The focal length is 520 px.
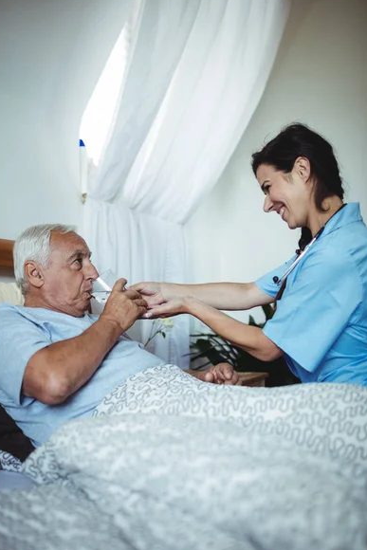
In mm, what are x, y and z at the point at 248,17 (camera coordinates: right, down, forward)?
(308, -1213, 2448)

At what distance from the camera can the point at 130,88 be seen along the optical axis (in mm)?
2085

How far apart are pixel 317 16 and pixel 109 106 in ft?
5.52

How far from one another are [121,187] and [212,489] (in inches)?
70.9

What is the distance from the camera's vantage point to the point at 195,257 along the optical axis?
3.14 meters

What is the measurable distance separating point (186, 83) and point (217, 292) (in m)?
1.05

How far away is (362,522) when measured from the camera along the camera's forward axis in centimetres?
62

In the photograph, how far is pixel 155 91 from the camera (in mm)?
2158

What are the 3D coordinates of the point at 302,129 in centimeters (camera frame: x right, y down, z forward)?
(36, -44, 156)

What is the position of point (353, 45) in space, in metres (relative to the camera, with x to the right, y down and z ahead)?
(1.02, -1.37, 3.12)

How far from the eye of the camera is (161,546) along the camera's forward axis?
2.29 ft

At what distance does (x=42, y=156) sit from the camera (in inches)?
80.6

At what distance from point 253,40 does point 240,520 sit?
2.35 meters

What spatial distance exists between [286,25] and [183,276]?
1709mm

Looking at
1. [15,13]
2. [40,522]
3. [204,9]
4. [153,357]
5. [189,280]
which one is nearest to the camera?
[40,522]

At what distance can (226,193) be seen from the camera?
3.39m

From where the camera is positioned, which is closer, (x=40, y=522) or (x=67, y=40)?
(x=40, y=522)

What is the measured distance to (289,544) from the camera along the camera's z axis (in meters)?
0.61

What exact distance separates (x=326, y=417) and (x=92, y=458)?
0.40 m

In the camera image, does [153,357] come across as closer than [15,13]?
Yes

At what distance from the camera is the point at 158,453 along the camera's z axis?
0.78m

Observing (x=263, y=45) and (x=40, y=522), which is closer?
(x=40, y=522)

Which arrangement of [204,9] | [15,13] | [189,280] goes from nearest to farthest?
[15,13] < [204,9] < [189,280]
